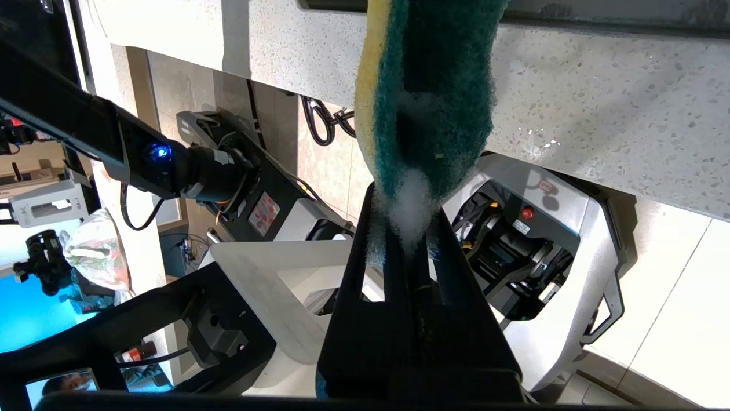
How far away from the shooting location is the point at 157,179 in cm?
49.9

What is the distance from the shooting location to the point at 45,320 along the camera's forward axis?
128.54 inches

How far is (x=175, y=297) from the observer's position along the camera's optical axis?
280mm

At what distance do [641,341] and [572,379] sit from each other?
224 mm

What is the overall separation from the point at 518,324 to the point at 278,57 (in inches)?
35.76

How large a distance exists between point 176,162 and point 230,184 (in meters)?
0.097

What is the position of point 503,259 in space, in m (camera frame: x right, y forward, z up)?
(0.372, 1.001, -0.146)

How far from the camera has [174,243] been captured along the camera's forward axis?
3.239 meters

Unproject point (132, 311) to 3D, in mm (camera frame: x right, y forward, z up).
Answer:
(-163, 259, -74)

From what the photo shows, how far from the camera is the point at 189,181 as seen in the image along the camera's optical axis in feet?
1.806

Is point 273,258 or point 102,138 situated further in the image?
point 102,138

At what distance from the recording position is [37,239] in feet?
6.006

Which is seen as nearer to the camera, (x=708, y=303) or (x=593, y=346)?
(x=708, y=303)

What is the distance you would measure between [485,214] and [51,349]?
3.183ft

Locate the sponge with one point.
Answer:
[432,94]

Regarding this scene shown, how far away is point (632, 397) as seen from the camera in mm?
1066

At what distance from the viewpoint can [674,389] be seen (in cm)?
99.8

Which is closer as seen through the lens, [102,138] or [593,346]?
[102,138]
